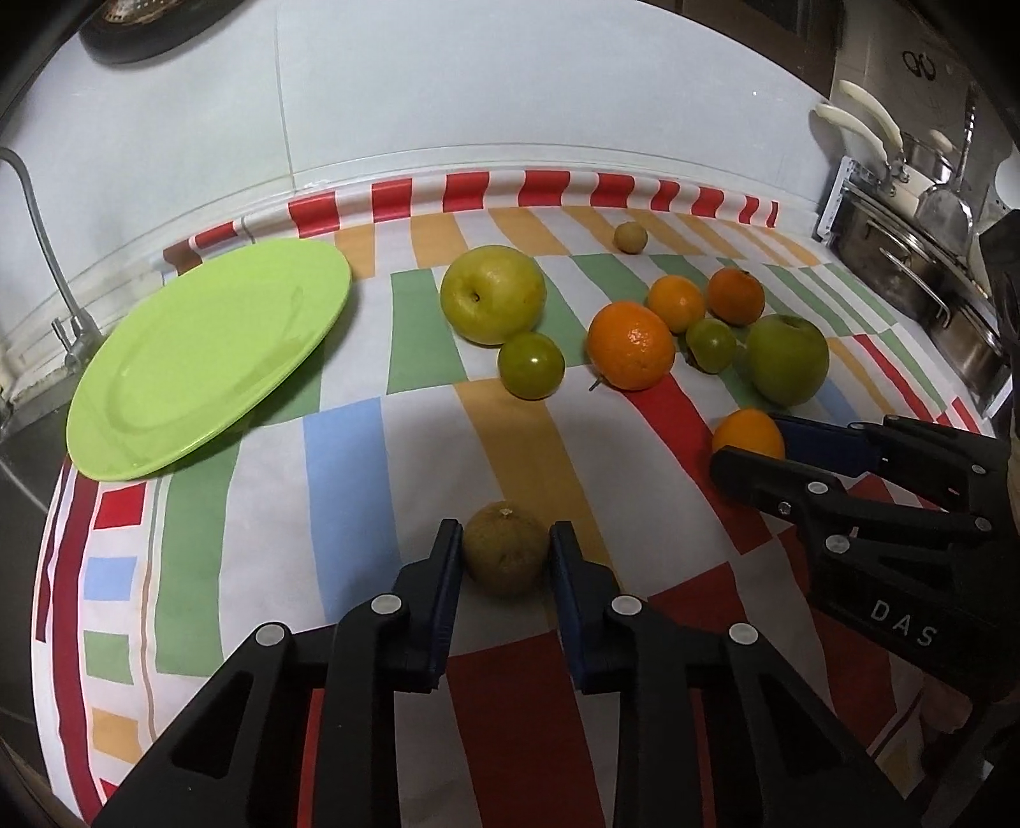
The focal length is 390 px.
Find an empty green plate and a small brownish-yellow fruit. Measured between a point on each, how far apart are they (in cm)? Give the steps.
Empty green plate: pixel (204, 357), depth ≈ 18.1 cm
Small brownish-yellow fruit: pixel (505, 556), depth ≈ 10.4 cm
Difference in the image plane ≈ 19.7 cm
Depth difference = 18.1 - 10.4 = 7.7 cm
Total distance = √(difference in the image plane² + depth difference²) = √(19.7² + 7.7²) = 21.2 cm
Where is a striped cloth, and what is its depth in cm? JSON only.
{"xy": [357, 485], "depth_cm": 14.0}
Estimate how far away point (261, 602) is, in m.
0.108
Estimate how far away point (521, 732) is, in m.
0.091
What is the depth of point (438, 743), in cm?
8.7
